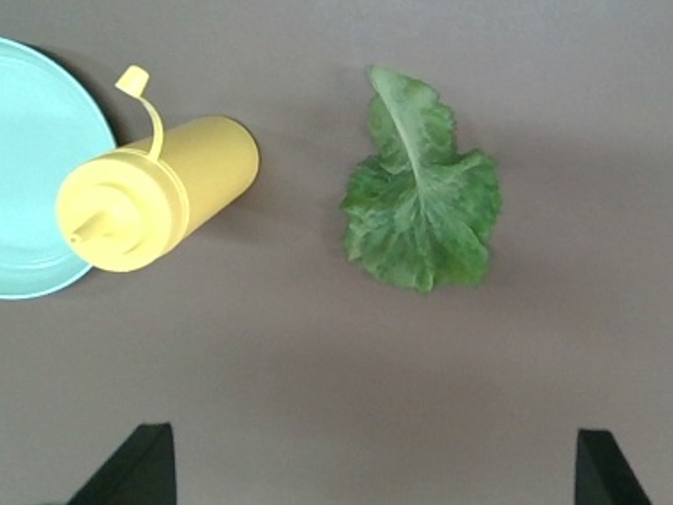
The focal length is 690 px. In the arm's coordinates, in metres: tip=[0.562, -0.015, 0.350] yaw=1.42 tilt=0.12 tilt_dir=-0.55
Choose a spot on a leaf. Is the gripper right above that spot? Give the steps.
Leaf: at (419, 207)
Spot straight below the gripper: (428, 176)
Offset right in the image ≈ -0.007 m
Offset up in the image ≈ -0.023 m
Image right, in the arm's axes = (cos(yaw), sin(yaw)) = (cos(1.42), sin(1.42)) = (0.150, 0.989)
Image up, in the arm's axes = (-sin(yaw), cos(yaw)) = (-0.989, 0.150)
Move = offset right · image right + offset up · image up = -0.007 · (0.150, 0.989) + (-0.023) · (-0.989, 0.150) = (0.022, -0.010) m
Goal = tip + move = (0.562, -0.015) + (0.022, -0.010) = (0.584, -0.025) m
Distance to move = √(0.022² + (-0.010)²) = 0.024 m
Lined up (within 0.02 m)? 0.024 ≥ 0.02, so no
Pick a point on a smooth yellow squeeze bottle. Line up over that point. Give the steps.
Smooth yellow squeeze bottle: at (133, 202)
Spot straight below the gripper: (428, 176)
Offset right in the image ≈ -0.145 m
Offset up in the image ≈ 0.016 m (measured parallel to the ground, though from here the point appears below the landing spot)
Image right, in the arm's axes = (cos(yaw), sin(yaw)) = (cos(1.42), sin(1.42)) = (0.150, 0.989)
Image up, in the arm's axes = (-sin(yaw), cos(yaw)) = (-0.989, 0.150)
Move = offset right · image right + offset up · image up = -0.145 · (0.150, 0.989) + 0.016 · (-0.989, 0.150) = (-0.038, -0.141) m
Goal = tip + move = (0.562, -0.015) + (-0.038, -0.141) = (0.524, -0.156) m
Distance to move = √((-0.038)² + (-0.141)²) = 0.146 m
Lined up before moving (within 0.02 m)? 0.146 ≥ 0.02, so no
